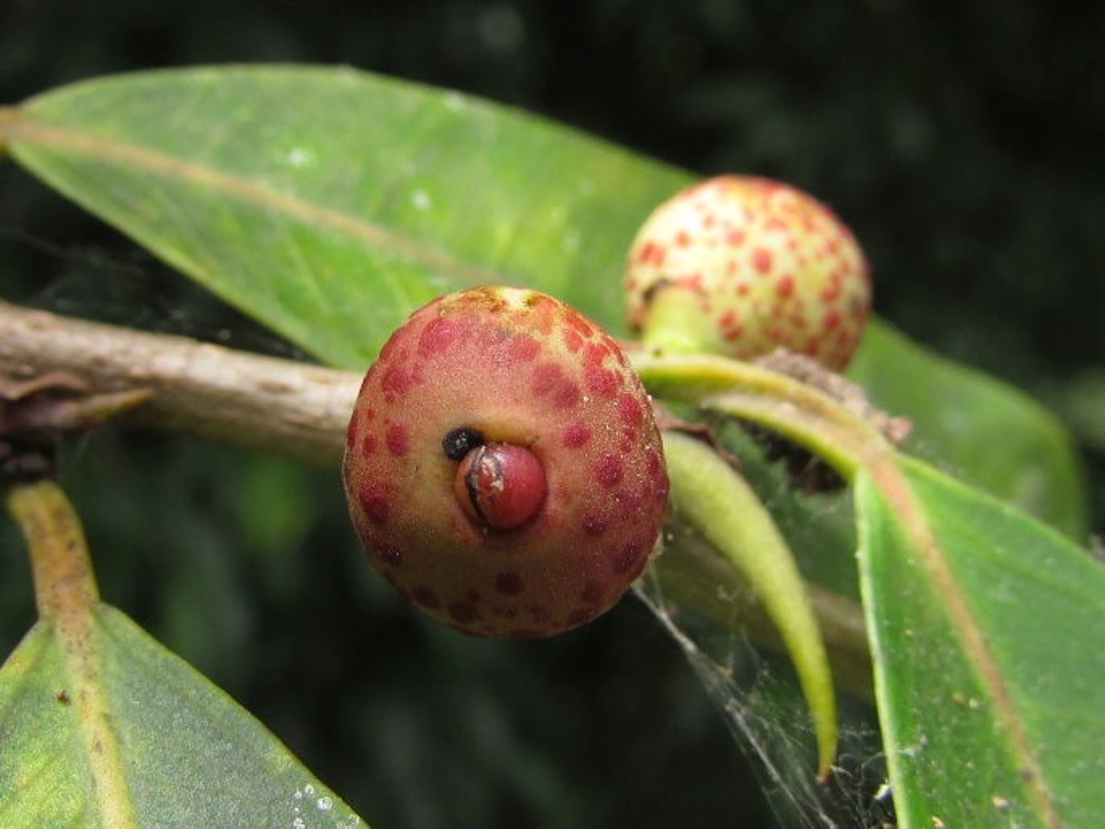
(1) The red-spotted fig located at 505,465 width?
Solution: 1.3 centimetres
